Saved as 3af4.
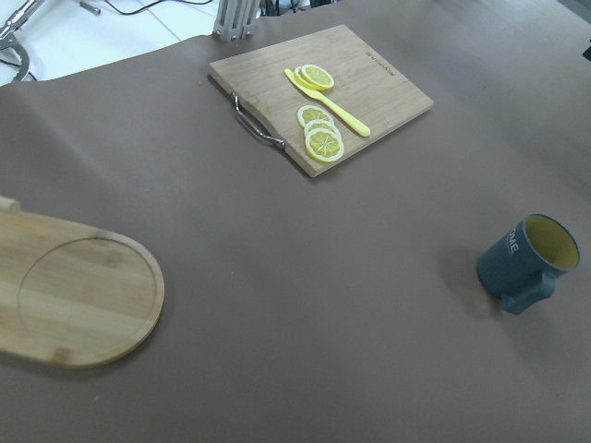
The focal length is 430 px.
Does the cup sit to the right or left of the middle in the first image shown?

right

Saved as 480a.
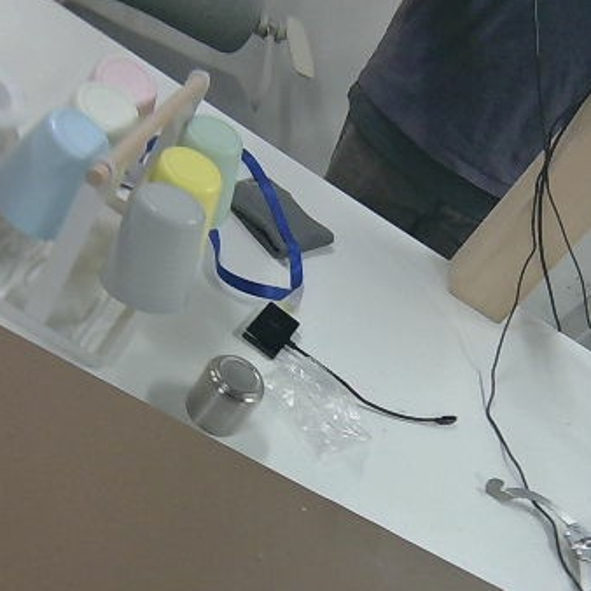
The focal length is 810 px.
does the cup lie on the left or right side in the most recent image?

left

